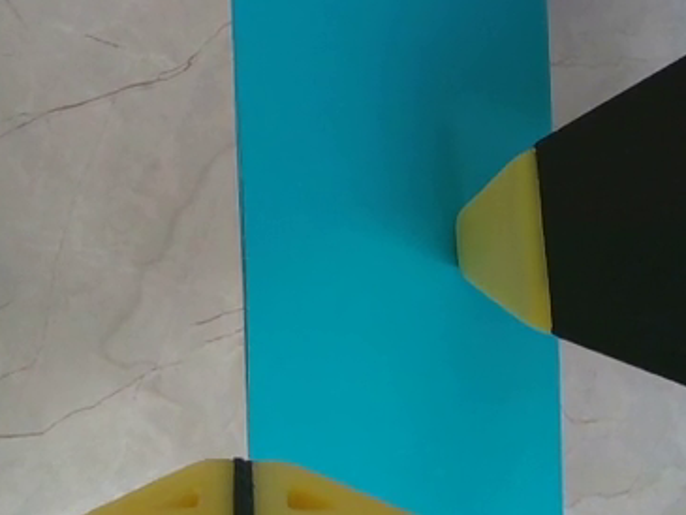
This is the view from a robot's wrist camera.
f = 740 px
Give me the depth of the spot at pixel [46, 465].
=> Roughly 125 mm from the viewpoint.
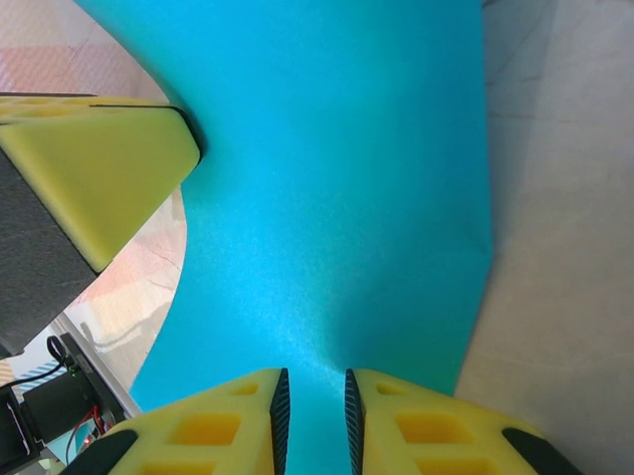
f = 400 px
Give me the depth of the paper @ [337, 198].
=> Roughly 76 mm from the viewpoint.
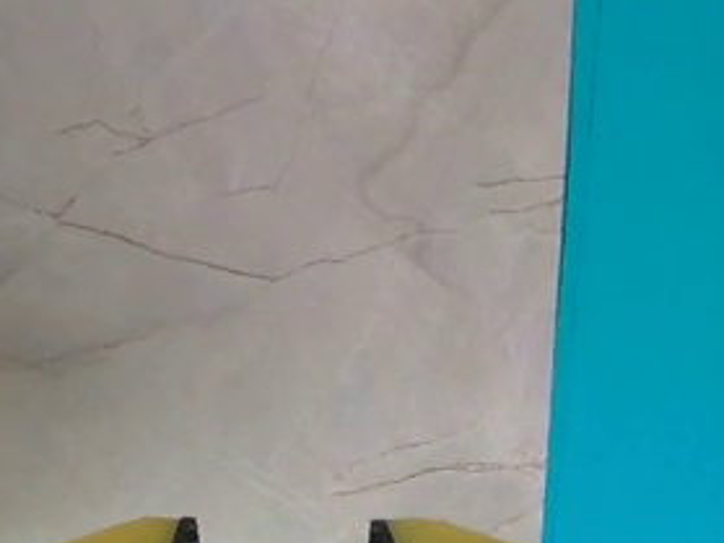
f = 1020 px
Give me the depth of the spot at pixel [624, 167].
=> Roughly 167 mm from the viewpoint.
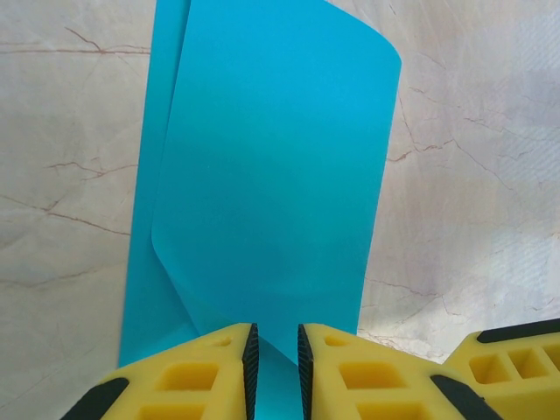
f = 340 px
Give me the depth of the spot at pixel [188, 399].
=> Roughly 56 mm from the viewpoint.
